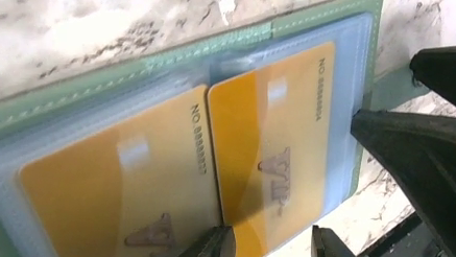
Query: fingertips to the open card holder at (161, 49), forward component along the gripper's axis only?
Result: 1.9 cm
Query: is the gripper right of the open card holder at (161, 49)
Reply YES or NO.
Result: YES
